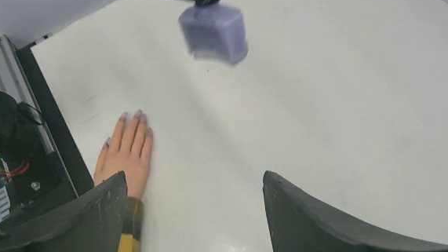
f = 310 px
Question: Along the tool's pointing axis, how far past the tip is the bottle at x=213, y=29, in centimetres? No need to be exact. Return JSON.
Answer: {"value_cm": 8}

